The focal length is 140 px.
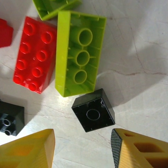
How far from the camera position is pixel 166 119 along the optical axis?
0.474 feet

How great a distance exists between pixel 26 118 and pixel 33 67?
0.281ft

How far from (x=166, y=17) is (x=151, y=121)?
0.328 feet

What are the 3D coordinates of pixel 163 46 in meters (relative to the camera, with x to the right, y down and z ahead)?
(0.069, -0.032, 0.119)

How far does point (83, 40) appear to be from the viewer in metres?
0.11

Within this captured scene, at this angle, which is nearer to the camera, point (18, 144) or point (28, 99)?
point (18, 144)

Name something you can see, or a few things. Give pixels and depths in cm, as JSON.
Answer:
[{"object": "hollow-side-up lime brick", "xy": [80, 52], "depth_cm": 11.1}, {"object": "small black brick", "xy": [93, 109], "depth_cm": 12.8}]

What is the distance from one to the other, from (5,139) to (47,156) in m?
0.16

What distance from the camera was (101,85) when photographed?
141mm

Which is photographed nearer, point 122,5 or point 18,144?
point 18,144

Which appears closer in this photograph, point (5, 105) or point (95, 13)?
point (95, 13)

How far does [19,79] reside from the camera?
0.423ft

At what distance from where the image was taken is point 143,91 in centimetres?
13.7

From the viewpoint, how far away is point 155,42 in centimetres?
11.8

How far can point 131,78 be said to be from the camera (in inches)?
5.26

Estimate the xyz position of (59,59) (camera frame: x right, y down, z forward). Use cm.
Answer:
(-1.9, -1.9, 10.8)

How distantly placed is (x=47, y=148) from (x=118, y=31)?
0.10 m

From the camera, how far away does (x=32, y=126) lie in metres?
0.18
